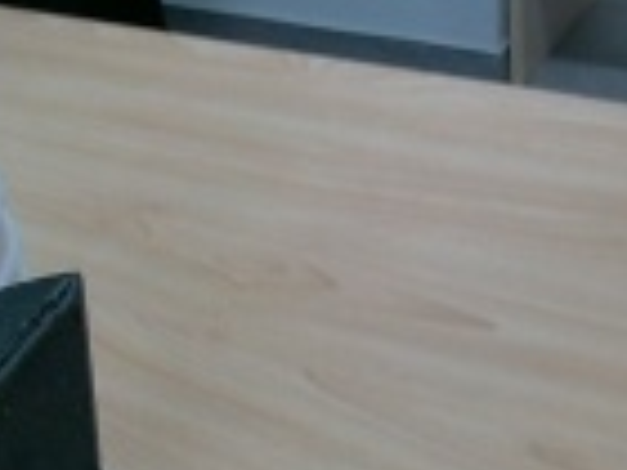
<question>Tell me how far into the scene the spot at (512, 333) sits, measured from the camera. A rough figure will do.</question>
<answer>The distance between the lens and the spot at (512, 333) is 15 inches.</answer>
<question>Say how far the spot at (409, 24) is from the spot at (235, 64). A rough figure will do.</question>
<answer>From the spot at (409, 24) to the spot at (235, 64) it is 48 inches.</answer>
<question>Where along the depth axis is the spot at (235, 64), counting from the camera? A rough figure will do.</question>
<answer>The spot at (235, 64) has a depth from the camera of 23 inches.</answer>
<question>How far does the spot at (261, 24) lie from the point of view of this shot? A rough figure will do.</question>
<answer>The camera's distance to the spot at (261, 24) comes out to 77 inches.</answer>
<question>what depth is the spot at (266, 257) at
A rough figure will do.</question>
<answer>In camera coordinates, the spot at (266, 257) has a depth of 17 inches.</answer>
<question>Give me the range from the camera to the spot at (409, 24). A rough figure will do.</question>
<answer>Along the camera's viewing axis, the spot at (409, 24) is 70 inches out.</answer>
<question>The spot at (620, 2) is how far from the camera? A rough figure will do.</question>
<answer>The spot at (620, 2) is at a depth of 76 inches.</answer>
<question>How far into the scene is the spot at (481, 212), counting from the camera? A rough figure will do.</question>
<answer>From where the picture was taken, the spot at (481, 212) is about 17 inches away.</answer>
